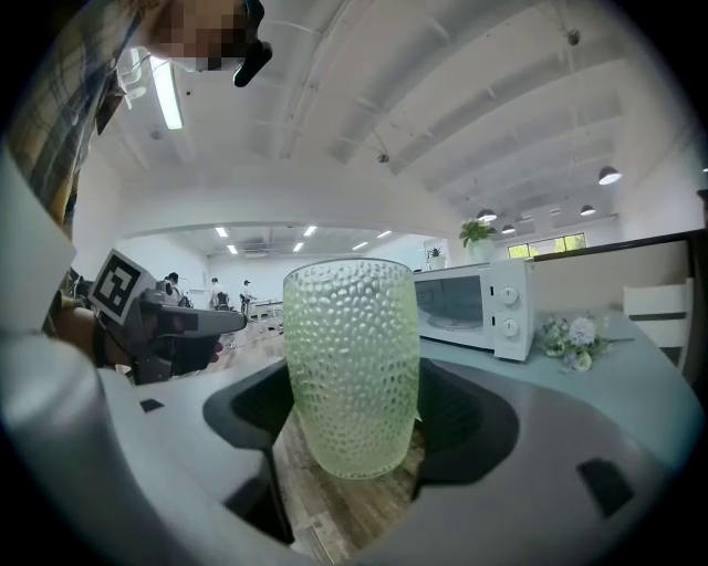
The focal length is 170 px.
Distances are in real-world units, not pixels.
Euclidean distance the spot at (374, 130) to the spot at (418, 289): 3.05 m
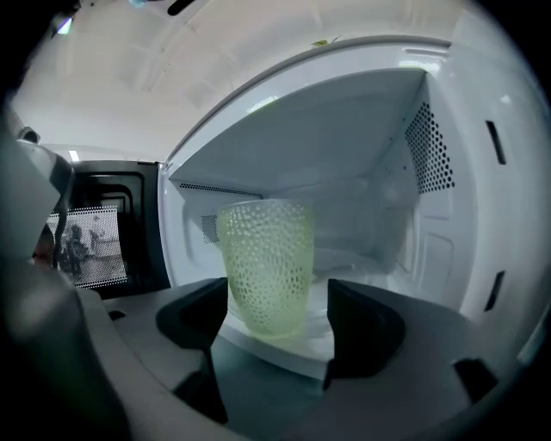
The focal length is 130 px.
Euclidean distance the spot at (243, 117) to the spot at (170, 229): 0.18 m
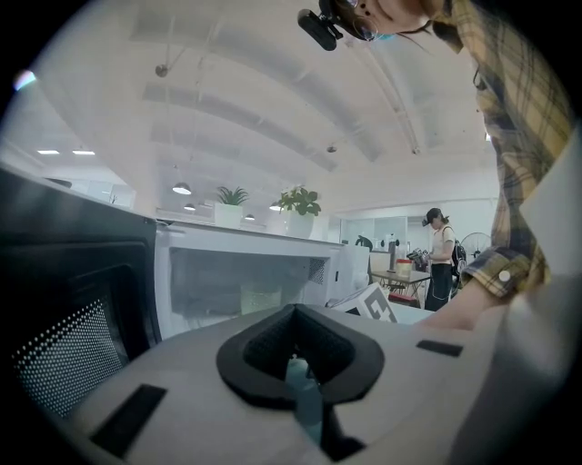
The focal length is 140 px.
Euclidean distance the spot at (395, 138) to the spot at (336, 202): 2.43 m
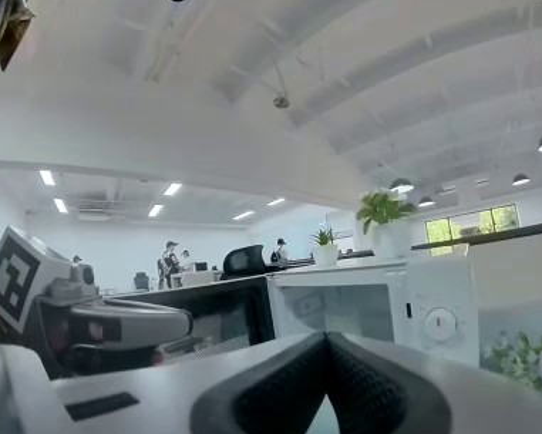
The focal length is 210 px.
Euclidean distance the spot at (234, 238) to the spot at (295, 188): 2.56 m
